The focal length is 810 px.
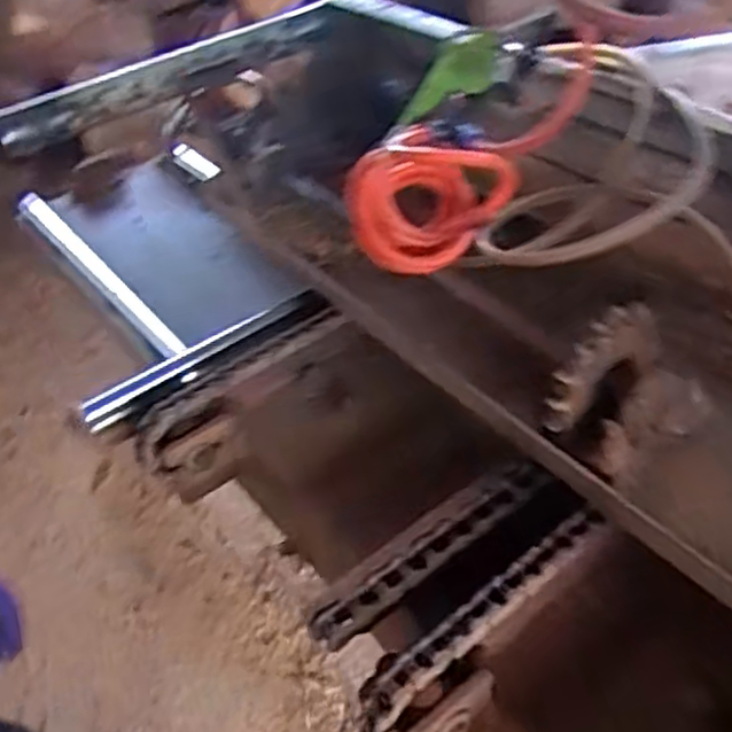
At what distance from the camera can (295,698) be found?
1507 mm

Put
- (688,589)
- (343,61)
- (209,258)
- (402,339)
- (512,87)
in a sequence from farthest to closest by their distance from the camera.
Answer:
(209,258) > (343,61) > (402,339) > (512,87) > (688,589)

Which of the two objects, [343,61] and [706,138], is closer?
[706,138]

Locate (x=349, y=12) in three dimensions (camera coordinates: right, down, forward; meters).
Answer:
(-0.021, -0.448, 1.019)

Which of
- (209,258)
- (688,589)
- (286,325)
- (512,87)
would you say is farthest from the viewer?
(209,258)

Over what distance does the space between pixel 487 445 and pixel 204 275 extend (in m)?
0.760

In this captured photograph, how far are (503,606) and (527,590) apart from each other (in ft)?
0.080

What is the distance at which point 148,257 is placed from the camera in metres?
1.474

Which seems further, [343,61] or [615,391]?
[343,61]

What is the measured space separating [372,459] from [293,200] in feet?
1.279

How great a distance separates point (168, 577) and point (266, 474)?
38.37 inches

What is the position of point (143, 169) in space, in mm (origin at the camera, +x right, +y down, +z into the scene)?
(-422, -375, 1548)

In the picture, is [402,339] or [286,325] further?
[286,325]

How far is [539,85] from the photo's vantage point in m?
0.732

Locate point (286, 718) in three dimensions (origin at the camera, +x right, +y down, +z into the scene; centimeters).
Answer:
(-14.3, 63.5, 148.2)

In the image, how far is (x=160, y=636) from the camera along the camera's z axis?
64.94 inches

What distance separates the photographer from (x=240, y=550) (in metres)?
1.690

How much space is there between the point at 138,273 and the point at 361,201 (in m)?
0.859

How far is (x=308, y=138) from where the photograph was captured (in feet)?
3.531

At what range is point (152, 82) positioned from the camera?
38.18 inches

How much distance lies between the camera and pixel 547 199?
2.341 feet

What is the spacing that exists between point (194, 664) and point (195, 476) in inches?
35.18

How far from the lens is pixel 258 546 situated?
1.680 meters
